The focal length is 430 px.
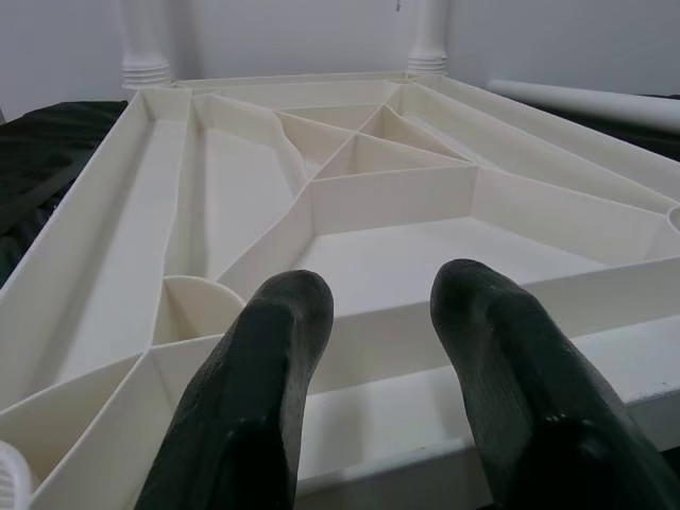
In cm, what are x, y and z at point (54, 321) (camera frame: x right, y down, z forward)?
(-10.4, 2.4, 15.3)

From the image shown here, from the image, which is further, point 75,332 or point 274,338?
point 75,332

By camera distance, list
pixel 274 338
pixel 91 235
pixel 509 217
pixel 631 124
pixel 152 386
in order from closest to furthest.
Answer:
pixel 274 338 < pixel 152 386 < pixel 91 235 < pixel 509 217 < pixel 631 124

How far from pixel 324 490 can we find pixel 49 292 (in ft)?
0.430

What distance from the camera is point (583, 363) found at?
0.062 metres

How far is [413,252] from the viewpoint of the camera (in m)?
0.226

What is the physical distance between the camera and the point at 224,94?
16.50 inches

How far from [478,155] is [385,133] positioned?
7.8cm

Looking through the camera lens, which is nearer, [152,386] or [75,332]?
[152,386]

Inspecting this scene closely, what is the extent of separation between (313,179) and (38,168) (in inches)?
9.25

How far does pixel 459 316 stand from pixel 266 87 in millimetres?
401

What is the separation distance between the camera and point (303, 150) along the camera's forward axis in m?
0.327

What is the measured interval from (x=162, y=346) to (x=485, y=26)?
535mm

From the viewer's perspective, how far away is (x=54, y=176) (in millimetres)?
310

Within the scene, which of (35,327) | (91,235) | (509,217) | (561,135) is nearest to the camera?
(35,327)

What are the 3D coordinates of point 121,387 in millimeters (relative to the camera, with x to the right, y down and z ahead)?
(-53, 32, 101)

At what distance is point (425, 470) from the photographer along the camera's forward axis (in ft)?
0.312

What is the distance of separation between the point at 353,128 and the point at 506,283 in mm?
294

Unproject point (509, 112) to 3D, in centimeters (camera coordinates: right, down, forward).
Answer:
(14.5, -12.4, 37.2)

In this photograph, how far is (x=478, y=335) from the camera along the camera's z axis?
0.258 ft

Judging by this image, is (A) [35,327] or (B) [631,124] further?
(B) [631,124]

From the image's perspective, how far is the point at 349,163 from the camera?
283mm

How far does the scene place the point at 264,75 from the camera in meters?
0.512
